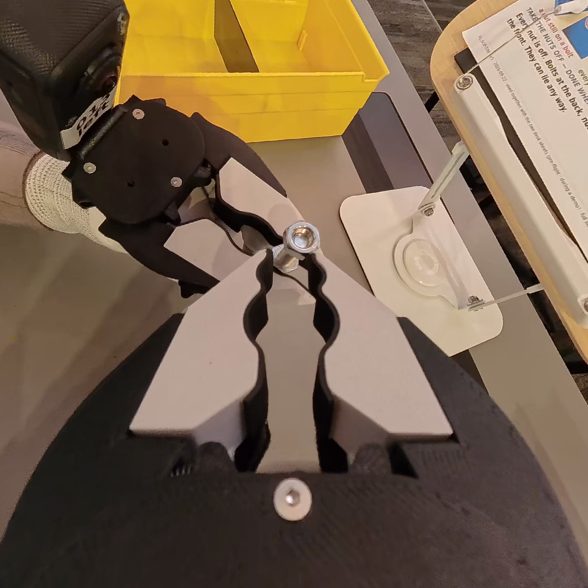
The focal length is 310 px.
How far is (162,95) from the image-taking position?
0.931 ft

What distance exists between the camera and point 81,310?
0.915 ft

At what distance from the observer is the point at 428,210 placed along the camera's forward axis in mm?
403

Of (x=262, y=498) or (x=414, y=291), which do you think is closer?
(x=262, y=498)

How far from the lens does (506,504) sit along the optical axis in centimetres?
5.4

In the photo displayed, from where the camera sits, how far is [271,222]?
0.602 feet

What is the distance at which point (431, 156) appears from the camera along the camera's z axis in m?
0.479

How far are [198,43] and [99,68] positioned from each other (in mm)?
416

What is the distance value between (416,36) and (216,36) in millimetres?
3114

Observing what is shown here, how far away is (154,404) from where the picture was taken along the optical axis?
69mm

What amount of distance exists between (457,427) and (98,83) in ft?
0.537

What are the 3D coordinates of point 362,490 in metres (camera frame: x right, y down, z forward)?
(0.011, 0.032, 0.052)

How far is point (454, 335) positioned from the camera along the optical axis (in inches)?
14.80

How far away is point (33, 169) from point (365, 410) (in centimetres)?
25.8

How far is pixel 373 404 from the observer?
2.75 inches

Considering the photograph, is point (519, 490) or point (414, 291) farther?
point (414, 291)

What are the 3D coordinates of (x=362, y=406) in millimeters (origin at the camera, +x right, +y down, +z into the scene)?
(15, 25, 69)

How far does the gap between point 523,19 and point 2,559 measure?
1.294 ft

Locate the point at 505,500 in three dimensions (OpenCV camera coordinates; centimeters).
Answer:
(3.6, 3.5, 5.5)

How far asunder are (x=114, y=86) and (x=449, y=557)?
0.190 meters
